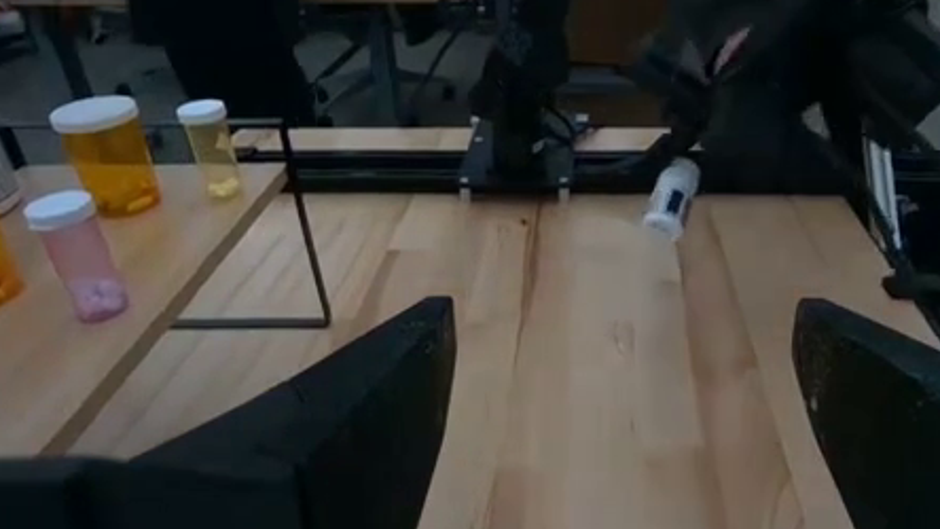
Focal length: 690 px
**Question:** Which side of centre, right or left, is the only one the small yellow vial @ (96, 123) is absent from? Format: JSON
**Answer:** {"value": "right"}

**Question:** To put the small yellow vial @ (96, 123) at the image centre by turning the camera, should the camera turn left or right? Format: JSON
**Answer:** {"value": "left"}

